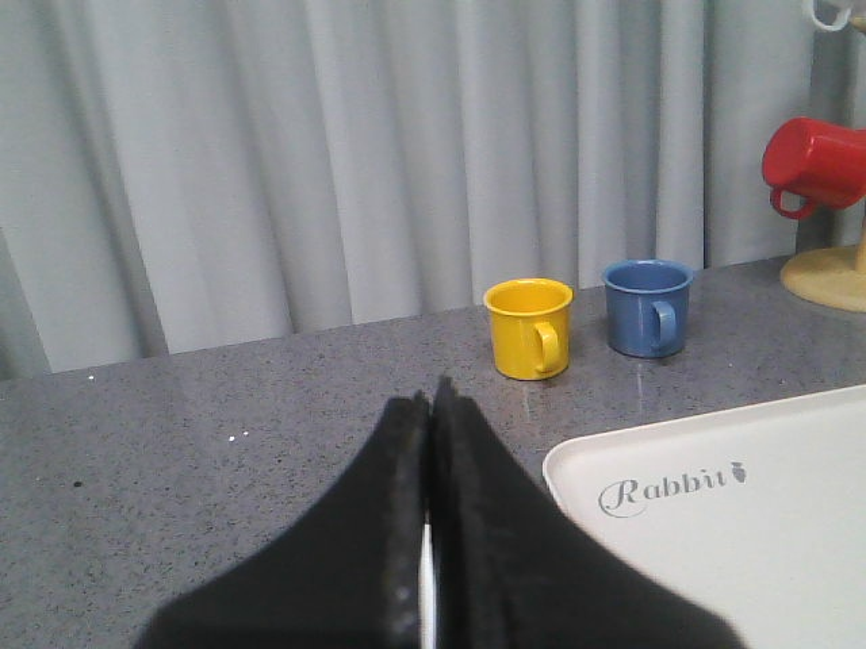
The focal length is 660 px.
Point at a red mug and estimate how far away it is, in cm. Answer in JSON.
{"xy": [813, 156], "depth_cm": 59.6}
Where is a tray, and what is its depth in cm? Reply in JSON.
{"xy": [735, 506], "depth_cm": 41.0}
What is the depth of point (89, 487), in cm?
51.5
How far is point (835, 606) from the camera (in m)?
0.34
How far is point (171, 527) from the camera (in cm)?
45.9
